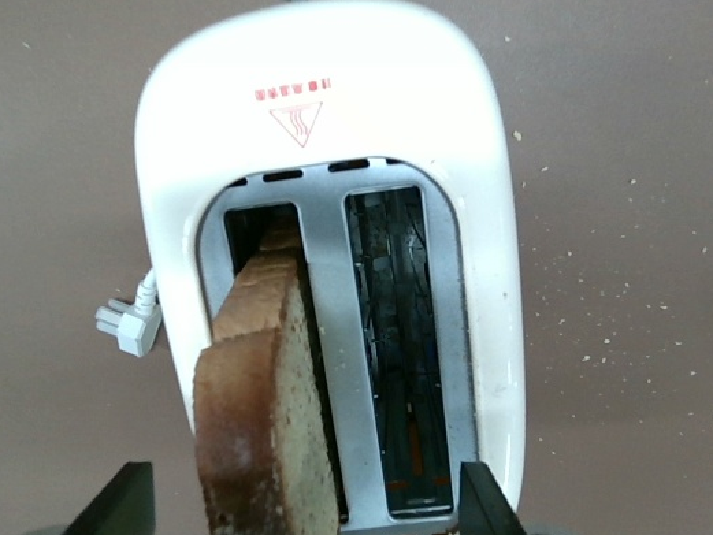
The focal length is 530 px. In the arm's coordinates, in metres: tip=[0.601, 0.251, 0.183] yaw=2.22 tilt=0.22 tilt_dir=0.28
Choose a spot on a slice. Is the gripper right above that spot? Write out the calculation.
Slice: pixel (262, 445)
Going straight down, the gripper lands at: (307, 474)
Gap right in the picture ≈ -0.004 m
Gap up in the picture ≈ 0.034 m
Picture right, in the arm's axes = (cos(yaw), sin(yaw)) = (cos(2.22), sin(2.22)) = (-0.605, 0.797)
Picture up, in the arm's axes = (-sin(yaw), cos(yaw)) = (-0.797, -0.605)
Move = gap right * picture right + gap up * picture up = -0.004 * (-0.605, 0.797) + 0.034 * (-0.797, -0.605) = (-0.025, -0.024) m
Goal = tip + move = (0.601, 0.251) + (-0.025, -0.024) = (0.576, 0.227) m
Length of the move = sqrt((-0.025)^2 + (-0.024)^2) = 0.035 m
Lined up (within 0.02 m)? 0.035 >= 0.02, so no
